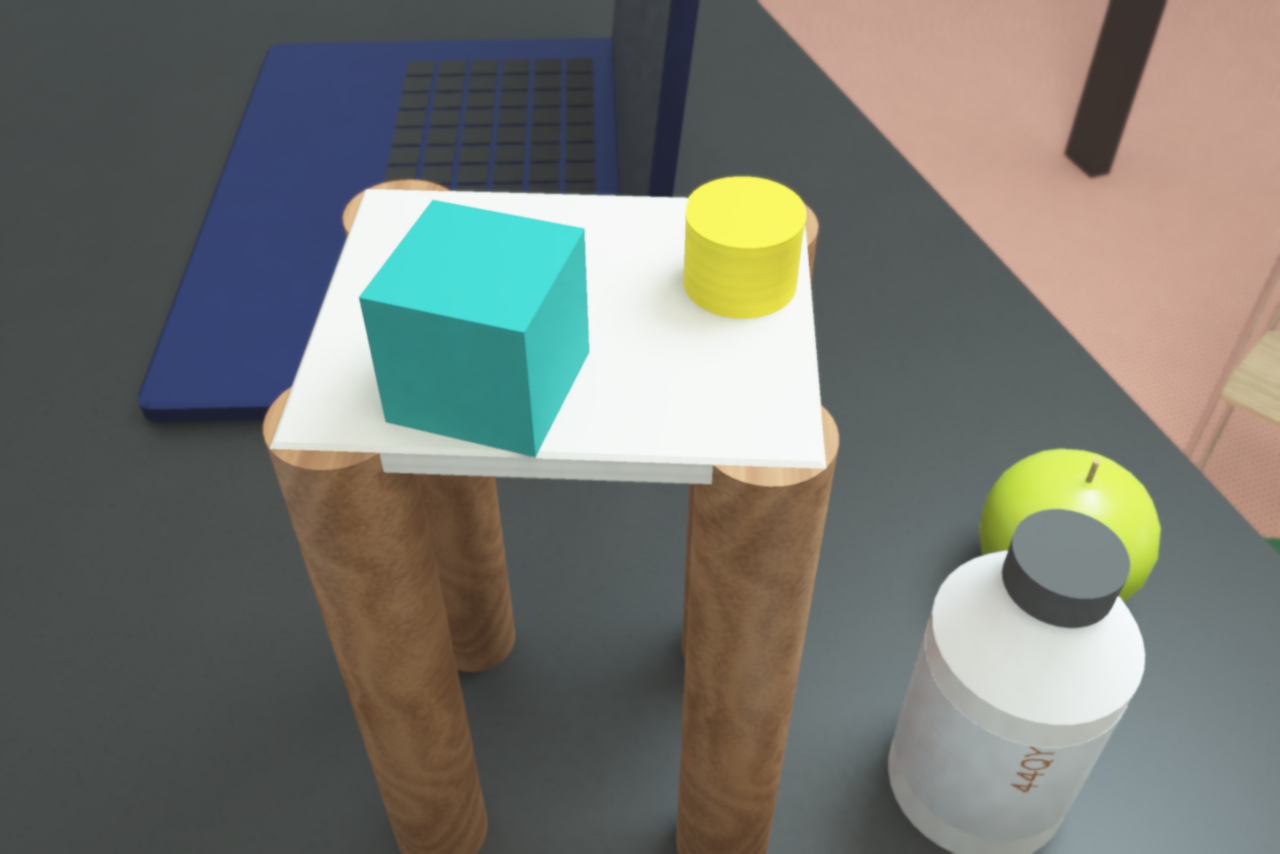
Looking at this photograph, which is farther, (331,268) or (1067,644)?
(331,268)

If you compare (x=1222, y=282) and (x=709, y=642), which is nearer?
(x=709, y=642)

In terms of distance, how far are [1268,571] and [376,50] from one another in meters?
0.561

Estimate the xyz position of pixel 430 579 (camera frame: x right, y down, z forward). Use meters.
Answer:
(-0.050, 0.036, 0.280)

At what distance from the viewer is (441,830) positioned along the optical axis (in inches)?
13.84

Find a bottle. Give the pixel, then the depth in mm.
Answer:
(1017, 687), 314 mm

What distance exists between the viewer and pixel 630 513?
475 mm

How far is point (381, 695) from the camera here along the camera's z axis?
0.296 meters

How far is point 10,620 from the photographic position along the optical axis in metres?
0.438

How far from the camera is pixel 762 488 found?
0.767 feet

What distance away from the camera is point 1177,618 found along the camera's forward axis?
0.439 meters

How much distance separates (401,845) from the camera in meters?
0.366

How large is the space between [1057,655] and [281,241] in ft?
1.393

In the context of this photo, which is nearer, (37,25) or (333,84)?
(333,84)

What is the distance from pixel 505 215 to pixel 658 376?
0.047 m

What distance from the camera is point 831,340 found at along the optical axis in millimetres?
549

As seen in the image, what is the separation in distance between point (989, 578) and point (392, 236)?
0.606 ft

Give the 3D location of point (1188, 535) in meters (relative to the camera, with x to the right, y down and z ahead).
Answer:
(0.218, 0.043, 0.467)
